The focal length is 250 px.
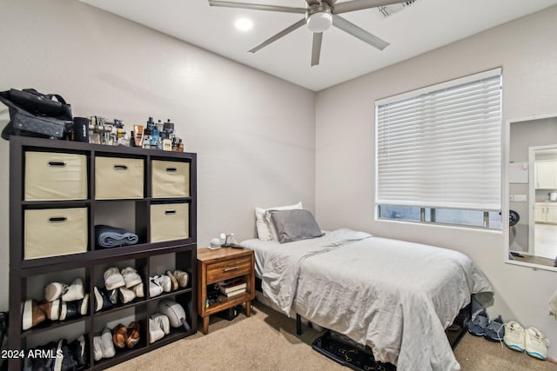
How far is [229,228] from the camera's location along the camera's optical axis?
2.92 metres

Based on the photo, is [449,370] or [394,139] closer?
[449,370]

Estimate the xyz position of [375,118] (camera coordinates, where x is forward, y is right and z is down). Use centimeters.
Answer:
(327, 126, -87)

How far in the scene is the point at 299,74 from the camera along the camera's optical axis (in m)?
3.36

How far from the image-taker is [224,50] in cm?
277

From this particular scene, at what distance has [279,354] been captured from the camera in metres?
1.97

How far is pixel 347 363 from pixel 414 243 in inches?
59.1

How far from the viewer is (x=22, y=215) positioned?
1512mm

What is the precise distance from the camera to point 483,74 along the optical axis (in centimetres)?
243

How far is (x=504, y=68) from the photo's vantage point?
7.61 feet

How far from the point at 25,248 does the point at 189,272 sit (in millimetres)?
1129

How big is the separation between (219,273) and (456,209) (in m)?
2.50

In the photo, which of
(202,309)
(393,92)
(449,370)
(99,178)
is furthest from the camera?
(393,92)

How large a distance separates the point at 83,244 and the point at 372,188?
302 centimetres

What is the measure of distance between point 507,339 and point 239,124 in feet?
10.6

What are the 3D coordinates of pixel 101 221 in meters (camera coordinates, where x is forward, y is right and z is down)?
(2.07, -1.45, 0.29)

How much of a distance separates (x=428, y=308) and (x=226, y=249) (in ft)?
5.85

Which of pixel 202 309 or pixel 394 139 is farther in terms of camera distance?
pixel 394 139

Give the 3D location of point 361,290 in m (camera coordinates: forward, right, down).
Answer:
(1.76, 0.58, 0.73)

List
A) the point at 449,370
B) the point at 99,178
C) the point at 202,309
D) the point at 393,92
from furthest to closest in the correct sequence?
the point at 393,92
the point at 202,309
the point at 99,178
the point at 449,370

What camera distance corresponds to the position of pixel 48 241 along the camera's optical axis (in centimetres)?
160

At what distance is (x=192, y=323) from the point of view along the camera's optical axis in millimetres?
2227

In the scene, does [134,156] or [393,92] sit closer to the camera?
[134,156]
